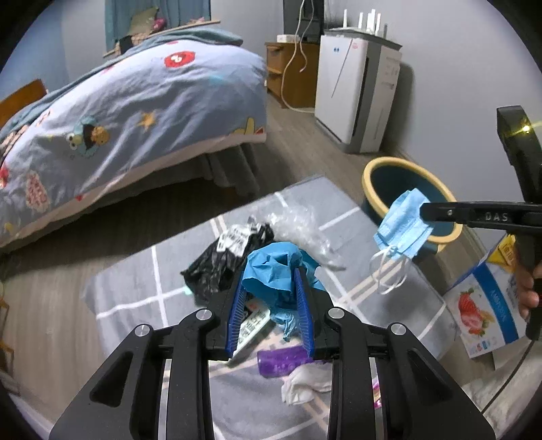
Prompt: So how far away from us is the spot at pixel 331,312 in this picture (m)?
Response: 0.07 m

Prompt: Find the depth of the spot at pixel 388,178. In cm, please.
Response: 47 cm

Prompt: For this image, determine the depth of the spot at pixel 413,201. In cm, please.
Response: 19 cm

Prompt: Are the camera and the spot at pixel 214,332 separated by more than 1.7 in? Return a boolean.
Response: true

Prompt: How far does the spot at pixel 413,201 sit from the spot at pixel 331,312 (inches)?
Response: 7 in

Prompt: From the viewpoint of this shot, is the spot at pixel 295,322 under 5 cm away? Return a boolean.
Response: false

